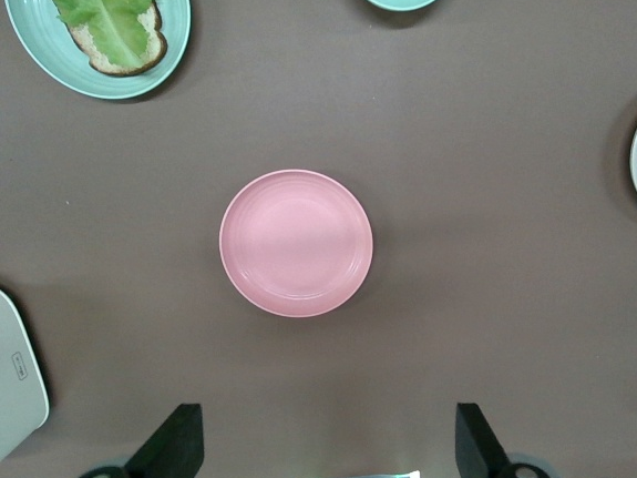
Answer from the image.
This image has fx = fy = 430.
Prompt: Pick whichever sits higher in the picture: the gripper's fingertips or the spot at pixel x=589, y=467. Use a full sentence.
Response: In the picture, the gripper's fingertips appear higher than the spot at pixel x=589, y=467.

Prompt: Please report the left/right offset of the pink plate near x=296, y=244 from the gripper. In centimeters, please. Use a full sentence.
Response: The left/right displacement of the pink plate near x=296, y=244 relative to the tool tip is 7.4 centimeters left.

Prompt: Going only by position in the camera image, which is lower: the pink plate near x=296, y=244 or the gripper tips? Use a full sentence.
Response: In the camera image, the gripper tips appear lower than the pink plate near x=296, y=244.

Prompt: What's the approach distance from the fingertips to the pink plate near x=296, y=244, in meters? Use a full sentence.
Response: The approach-axis offset between the TCP and the pink plate near x=296, y=244 is 0.423 meters.

